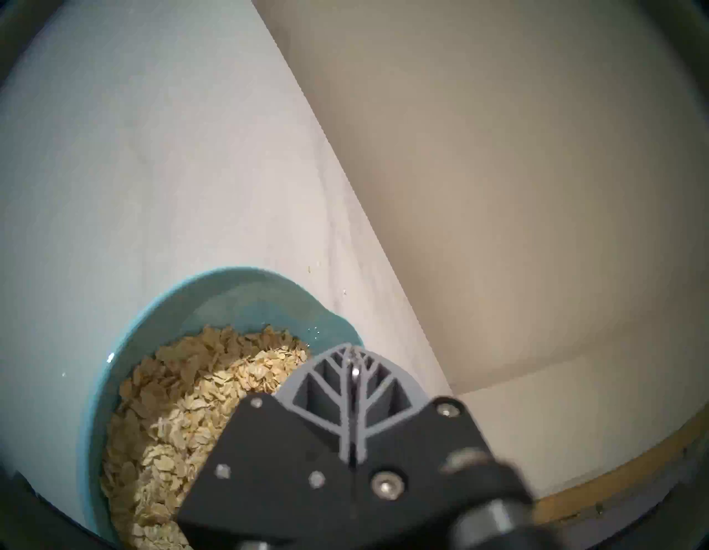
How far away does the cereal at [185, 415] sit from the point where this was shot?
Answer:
4.3 inches.
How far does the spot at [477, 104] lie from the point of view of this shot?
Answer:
29.5 inches.
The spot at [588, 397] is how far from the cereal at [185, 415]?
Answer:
57.9 inches.
